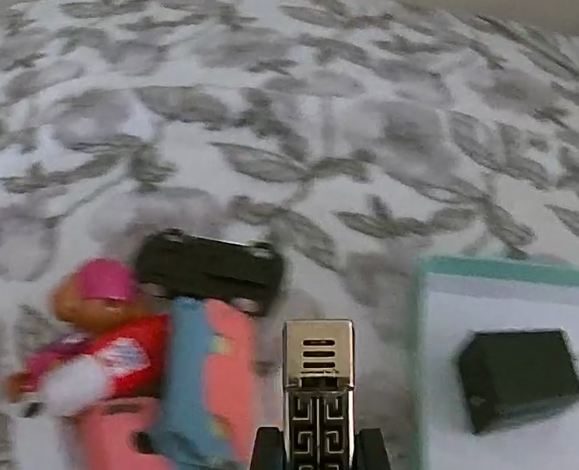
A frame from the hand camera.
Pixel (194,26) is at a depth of 16.6 inches.
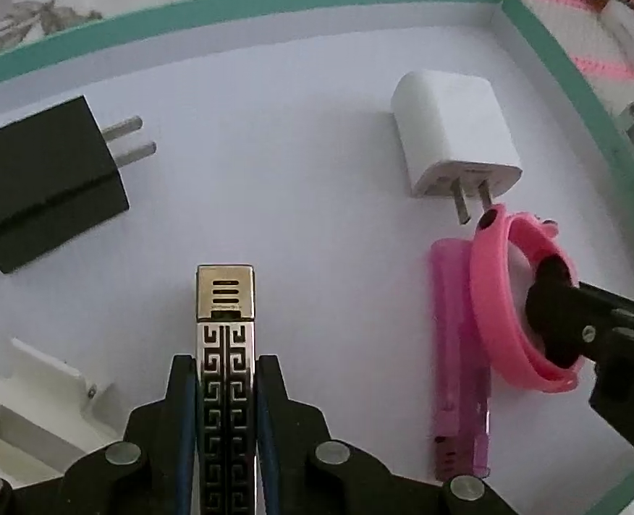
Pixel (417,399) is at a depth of 5.5 inches.
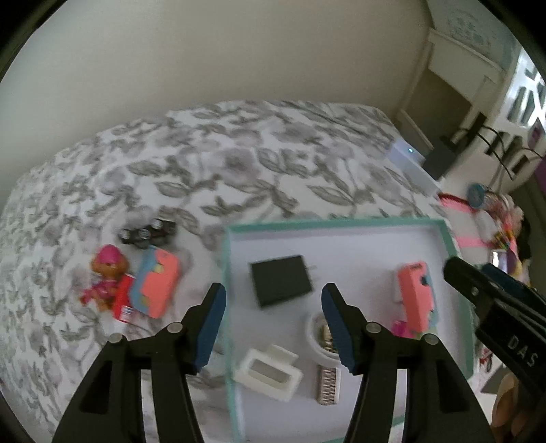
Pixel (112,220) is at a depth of 9.3 inches.
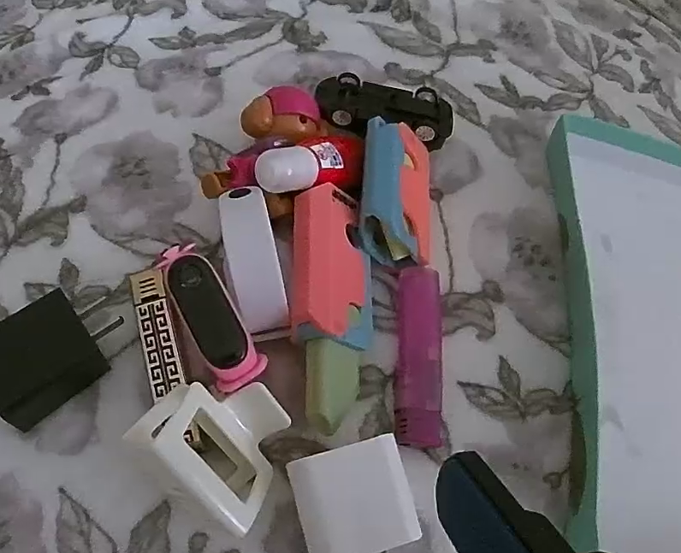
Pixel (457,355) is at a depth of 9.2 inches.
